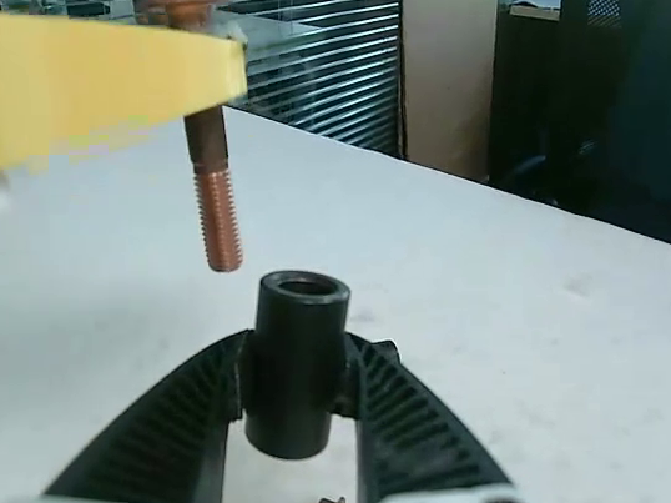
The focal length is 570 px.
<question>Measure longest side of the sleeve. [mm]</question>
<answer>Estimated 42 millimetres.</answer>
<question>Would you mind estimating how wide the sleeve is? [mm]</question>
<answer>Somewhere near 24 millimetres.</answer>
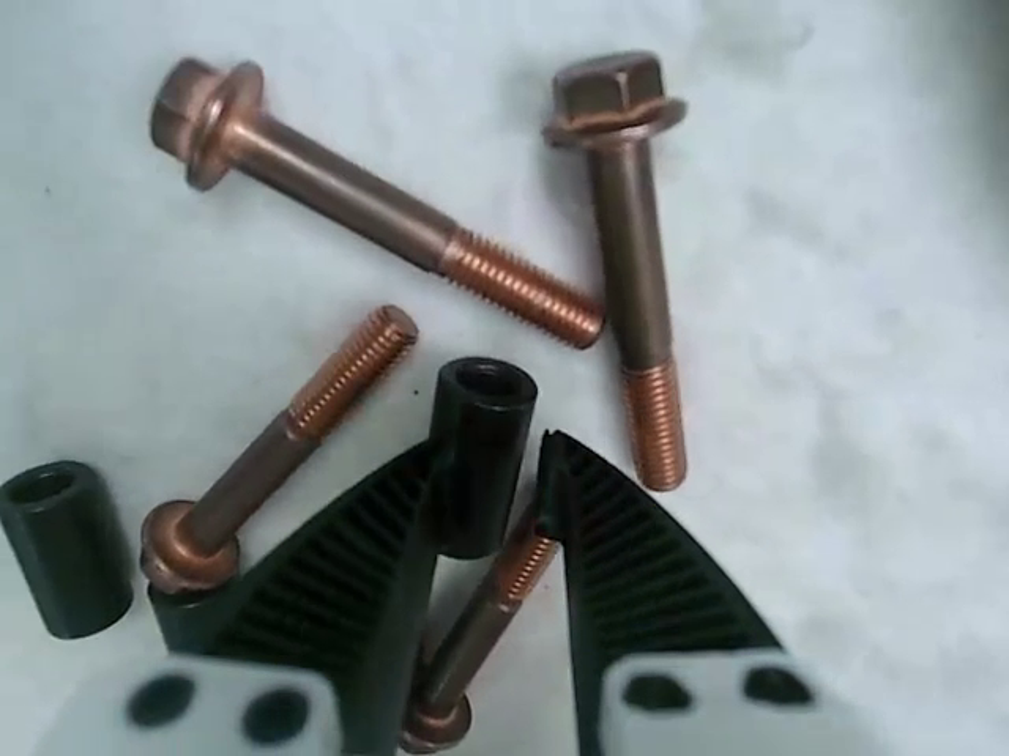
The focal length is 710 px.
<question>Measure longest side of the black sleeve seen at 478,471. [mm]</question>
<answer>Estimated 37 millimetres.</answer>
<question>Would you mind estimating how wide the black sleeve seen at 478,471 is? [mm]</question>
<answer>Somewhere near 14 millimetres.</answer>
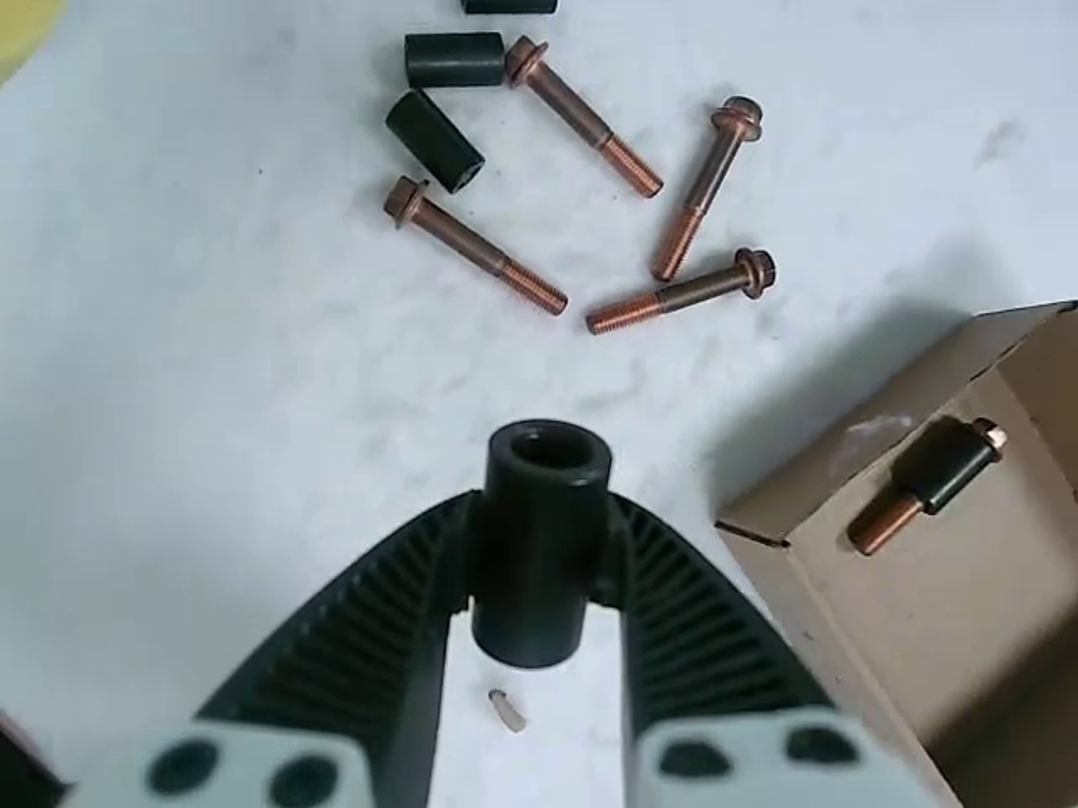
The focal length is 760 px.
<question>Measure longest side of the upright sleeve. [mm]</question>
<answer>Estimated 41 millimetres.</answer>
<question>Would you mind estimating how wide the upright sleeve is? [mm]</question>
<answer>Somewhere near 25 millimetres.</answer>
